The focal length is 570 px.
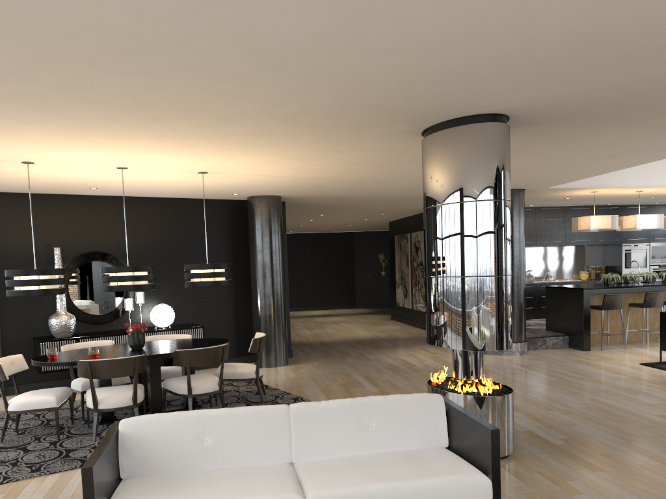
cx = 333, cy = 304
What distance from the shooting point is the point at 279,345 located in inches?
363

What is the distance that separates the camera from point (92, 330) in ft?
27.3

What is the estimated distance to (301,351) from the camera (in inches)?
424

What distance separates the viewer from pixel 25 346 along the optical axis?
7866 millimetres

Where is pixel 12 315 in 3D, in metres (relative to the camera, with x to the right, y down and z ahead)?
(-4.34, 0.15, 7.77)

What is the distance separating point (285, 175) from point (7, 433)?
417 centimetres

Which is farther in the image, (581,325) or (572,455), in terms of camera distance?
(581,325)

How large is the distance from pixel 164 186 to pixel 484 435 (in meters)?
6.02

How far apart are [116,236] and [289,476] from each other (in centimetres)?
644

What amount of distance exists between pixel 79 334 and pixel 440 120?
585 centimetres

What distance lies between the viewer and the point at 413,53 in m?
3.08

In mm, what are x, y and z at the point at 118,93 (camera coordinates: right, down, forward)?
(-1346, -1320, 3595)

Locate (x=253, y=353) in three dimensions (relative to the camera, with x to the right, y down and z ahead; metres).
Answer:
(-1.35, 0.84, 9.73)

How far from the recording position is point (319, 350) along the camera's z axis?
10.8 meters

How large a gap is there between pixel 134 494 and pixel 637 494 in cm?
323

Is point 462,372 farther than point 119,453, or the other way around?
point 462,372

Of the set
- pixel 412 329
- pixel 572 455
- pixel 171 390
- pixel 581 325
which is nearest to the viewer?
pixel 572 455

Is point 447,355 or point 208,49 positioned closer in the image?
point 208,49

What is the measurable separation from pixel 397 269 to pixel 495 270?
35.4 feet

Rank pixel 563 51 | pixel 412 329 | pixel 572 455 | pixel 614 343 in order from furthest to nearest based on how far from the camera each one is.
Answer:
pixel 412 329 → pixel 614 343 → pixel 572 455 → pixel 563 51

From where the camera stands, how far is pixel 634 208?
519 inches

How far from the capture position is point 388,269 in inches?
801

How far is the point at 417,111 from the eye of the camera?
14.0 feet
